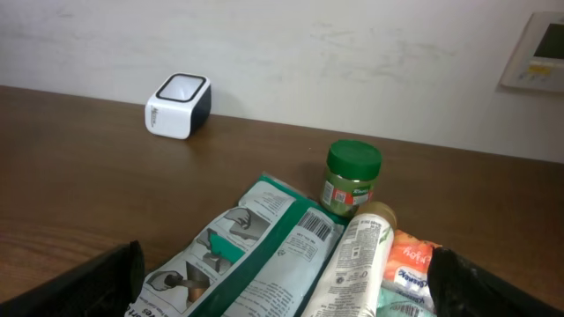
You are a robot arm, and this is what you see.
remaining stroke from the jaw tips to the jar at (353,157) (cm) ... 24.1
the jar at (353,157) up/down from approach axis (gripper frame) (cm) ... down by 7.1
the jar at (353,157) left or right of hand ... right
